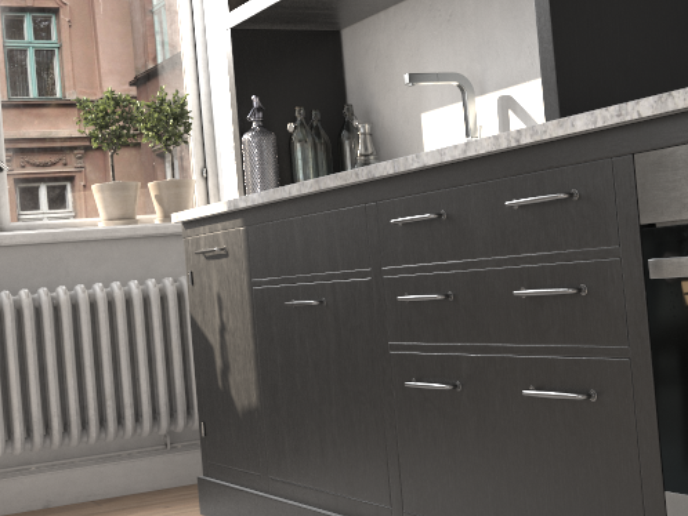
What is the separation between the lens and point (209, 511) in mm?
3771

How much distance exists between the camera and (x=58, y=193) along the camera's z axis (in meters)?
4.52

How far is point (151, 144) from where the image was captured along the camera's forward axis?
4.55 meters

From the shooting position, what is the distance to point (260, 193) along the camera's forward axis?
3240 millimetres

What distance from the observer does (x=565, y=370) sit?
222 centimetres

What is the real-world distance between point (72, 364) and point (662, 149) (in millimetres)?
2611

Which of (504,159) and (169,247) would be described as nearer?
(504,159)

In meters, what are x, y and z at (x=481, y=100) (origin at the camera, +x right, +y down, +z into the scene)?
(0.38, -0.44, 3.43)

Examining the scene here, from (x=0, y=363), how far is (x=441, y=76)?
1863 millimetres

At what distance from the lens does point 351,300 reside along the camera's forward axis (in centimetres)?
291

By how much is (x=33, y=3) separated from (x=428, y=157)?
252 cm

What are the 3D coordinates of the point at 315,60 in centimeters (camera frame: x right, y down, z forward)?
(-9, -66, 405)

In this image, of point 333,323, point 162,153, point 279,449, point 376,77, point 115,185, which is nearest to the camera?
point 333,323

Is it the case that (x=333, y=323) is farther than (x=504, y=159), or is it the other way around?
(x=333, y=323)

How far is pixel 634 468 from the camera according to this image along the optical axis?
207 cm

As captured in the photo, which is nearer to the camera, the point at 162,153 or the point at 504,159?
the point at 504,159

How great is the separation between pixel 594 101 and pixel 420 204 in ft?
1.38

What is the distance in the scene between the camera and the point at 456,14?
3.51m

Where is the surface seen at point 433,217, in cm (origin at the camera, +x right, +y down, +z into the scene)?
(18, -8, 252)

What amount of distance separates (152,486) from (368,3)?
188cm

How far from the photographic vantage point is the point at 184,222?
12.5 feet

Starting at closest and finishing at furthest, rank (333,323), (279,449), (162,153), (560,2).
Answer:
1. (560,2)
2. (333,323)
3. (279,449)
4. (162,153)

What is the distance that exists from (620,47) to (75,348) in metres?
2.41
